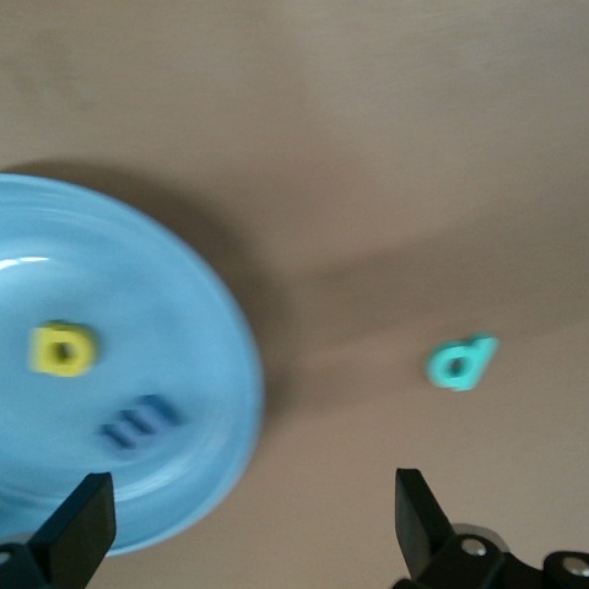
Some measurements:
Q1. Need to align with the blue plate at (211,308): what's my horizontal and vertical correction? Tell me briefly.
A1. 2.4 cm left and 5.4 cm up should do it.

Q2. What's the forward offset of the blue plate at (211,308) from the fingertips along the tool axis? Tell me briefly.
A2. About 5.6 cm along the axis.

